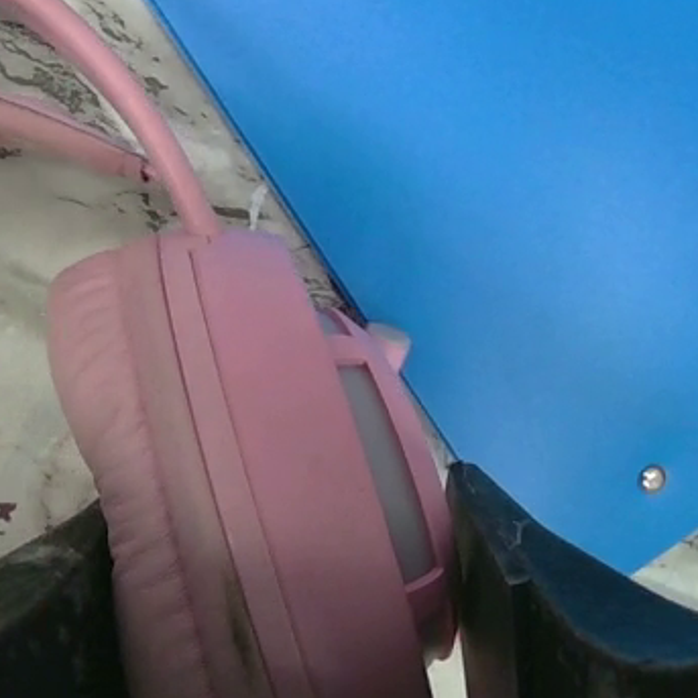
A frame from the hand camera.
1. Looking at this frame, how far are the fingertips from the pink headphones @ (245,424)?
About 44 millimeters.
